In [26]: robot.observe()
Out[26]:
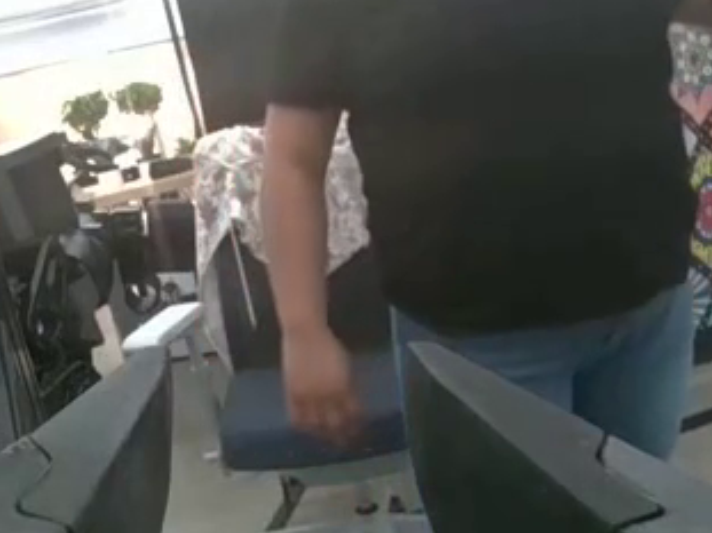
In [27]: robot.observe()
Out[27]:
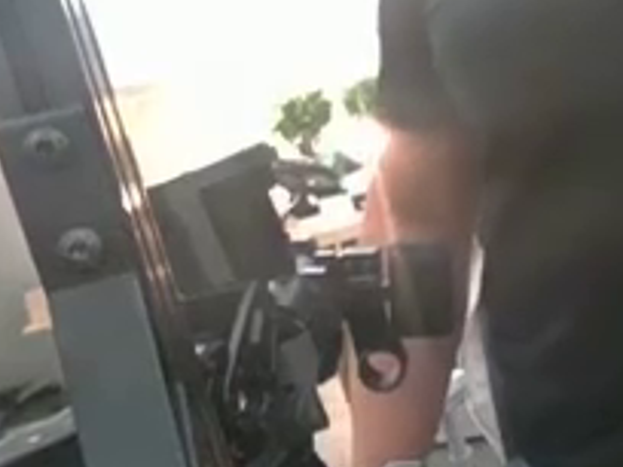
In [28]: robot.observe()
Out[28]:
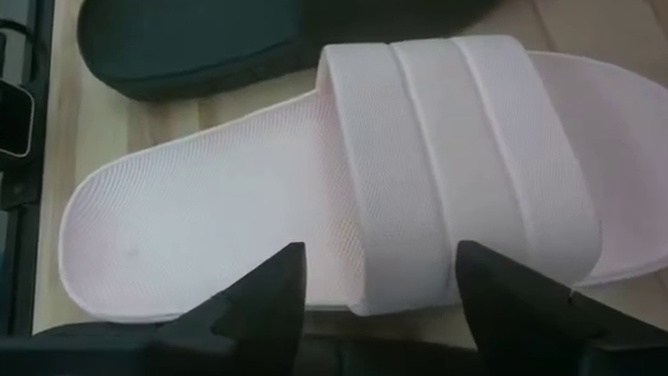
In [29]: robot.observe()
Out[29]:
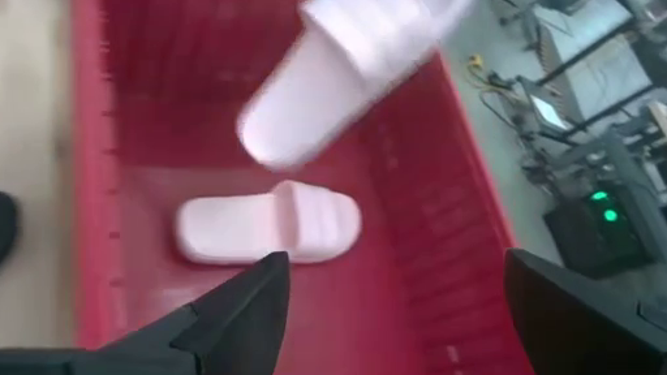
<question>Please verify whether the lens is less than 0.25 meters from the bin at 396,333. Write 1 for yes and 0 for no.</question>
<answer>0</answer>
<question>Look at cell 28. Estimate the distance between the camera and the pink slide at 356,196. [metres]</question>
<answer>0.111 meters.</answer>
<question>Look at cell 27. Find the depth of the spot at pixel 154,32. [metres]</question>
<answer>3.756 meters.</answer>
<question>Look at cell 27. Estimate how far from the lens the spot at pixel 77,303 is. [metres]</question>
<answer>0.206 meters.</answer>
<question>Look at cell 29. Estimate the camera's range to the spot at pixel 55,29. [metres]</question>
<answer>0.542 meters.</answer>
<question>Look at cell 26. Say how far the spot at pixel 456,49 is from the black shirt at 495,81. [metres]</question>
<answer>0.058 meters.</answer>
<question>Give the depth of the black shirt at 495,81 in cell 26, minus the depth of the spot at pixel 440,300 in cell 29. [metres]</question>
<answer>0.309 meters.</answer>
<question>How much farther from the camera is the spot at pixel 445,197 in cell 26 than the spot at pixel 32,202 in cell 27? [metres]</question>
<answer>0.718 meters.</answer>
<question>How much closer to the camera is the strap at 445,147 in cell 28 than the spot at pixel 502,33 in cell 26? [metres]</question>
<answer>0.757 meters.</answer>
